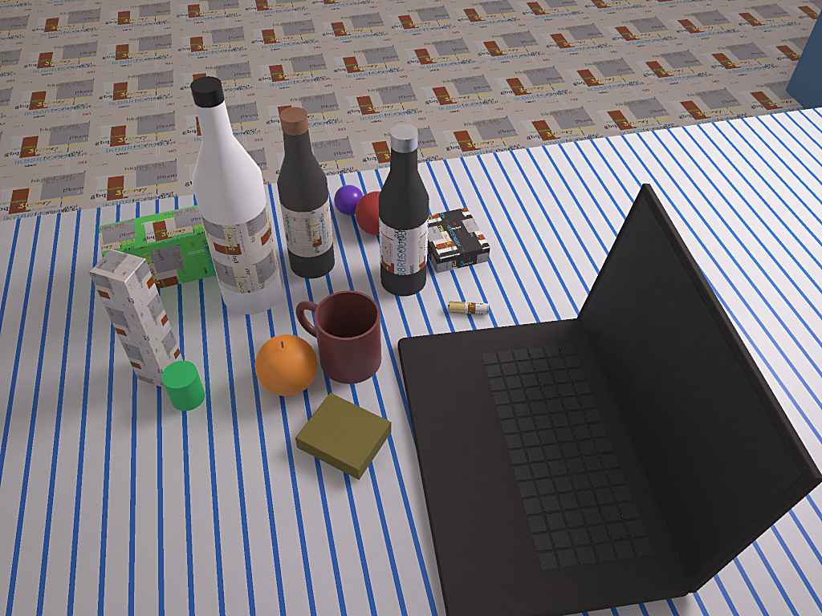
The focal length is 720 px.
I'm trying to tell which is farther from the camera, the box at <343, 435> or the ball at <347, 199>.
the ball

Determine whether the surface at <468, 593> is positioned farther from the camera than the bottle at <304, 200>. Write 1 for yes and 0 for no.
0

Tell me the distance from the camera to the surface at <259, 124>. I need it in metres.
roughly 2.35 meters

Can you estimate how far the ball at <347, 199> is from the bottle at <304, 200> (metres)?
roughly 0.16 meters

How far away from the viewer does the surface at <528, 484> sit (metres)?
roughly 0.74 meters

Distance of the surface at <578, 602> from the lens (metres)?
roughly 0.66 meters

